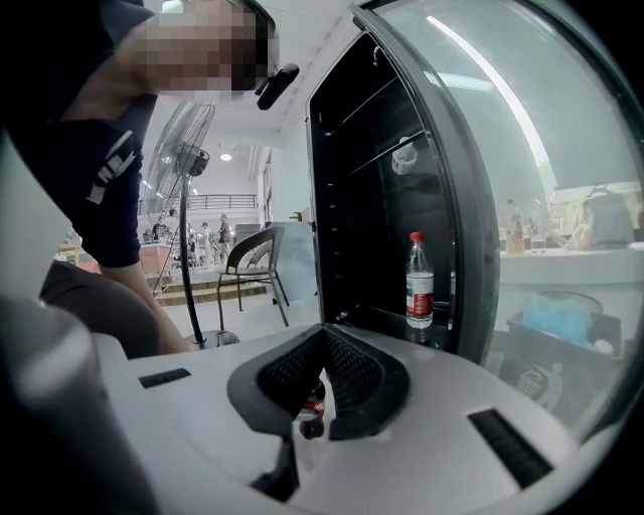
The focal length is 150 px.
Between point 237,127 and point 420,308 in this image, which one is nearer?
point 420,308

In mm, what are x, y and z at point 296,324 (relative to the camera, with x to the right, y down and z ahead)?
(-211, 518, 1028)

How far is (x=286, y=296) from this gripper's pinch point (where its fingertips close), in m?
1.556

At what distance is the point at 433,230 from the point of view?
42.0 cm

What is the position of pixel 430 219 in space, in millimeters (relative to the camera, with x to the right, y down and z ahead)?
(338, -108, 425)

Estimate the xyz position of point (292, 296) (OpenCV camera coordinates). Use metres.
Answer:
(-0.359, 0.468, 1.584)

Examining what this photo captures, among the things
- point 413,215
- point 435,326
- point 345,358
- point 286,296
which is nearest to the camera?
point 345,358

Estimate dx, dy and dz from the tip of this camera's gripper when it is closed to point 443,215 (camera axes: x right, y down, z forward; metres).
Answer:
(0.366, -0.167, 0.279)

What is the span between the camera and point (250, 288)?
1.827 metres

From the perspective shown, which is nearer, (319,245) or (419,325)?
(419,325)

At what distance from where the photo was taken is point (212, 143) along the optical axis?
2.137m

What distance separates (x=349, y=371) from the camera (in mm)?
80

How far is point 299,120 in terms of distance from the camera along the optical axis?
191.2 cm

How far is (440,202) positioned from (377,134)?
41.0cm

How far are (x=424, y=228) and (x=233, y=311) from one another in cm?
160.4

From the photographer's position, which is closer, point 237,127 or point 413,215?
point 413,215

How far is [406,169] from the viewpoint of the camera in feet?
1.179

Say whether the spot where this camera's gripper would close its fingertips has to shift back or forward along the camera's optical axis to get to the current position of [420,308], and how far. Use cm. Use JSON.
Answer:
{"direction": "forward", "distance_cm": 19.9}

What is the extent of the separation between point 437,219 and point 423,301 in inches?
10.60

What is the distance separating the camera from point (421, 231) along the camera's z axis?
45.9cm

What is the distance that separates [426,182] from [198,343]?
123.4 centimetres

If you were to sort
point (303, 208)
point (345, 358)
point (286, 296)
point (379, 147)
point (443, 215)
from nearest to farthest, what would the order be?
point (345, 358), point (443, 215), point (379, 147), point (286, 296), point (303, 208)

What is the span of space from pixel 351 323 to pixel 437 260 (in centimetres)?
33.6

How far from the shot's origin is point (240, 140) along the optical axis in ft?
7.548

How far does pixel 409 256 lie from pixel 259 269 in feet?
3.201

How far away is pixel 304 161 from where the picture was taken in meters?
1.850

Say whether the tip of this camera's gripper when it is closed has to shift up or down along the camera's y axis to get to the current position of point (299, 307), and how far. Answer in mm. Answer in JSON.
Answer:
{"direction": "down", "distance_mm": 463}
